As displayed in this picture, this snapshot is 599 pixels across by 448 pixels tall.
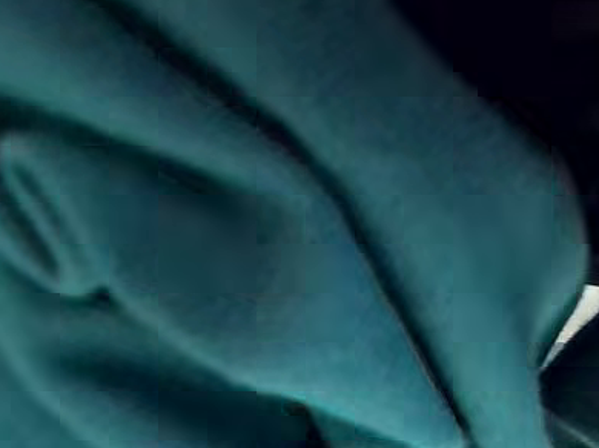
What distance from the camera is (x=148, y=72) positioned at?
7.1 cm

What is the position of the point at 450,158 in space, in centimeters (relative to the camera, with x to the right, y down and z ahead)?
(2.5, -1.1, 7.7)

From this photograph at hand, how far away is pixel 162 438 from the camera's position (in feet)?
0.213

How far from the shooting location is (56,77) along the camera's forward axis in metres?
0.072

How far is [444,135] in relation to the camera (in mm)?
77

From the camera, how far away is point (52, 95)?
79 millimetres

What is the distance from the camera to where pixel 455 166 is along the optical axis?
3.02 inches

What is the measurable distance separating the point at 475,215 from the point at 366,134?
2.3 centimetres

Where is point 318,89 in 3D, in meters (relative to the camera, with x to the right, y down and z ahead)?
(0.003, -0.017, 0.063)

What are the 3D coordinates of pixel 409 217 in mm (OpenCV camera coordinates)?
(18, -1, 76)

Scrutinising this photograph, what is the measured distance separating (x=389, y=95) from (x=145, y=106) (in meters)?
0.038

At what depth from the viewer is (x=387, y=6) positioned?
59mm

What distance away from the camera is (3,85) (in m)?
0.079

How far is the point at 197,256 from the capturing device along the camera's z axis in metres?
0.083

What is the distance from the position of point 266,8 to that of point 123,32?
19 millimetres

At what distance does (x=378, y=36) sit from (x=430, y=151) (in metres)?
0.022

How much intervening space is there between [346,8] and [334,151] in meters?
0.023
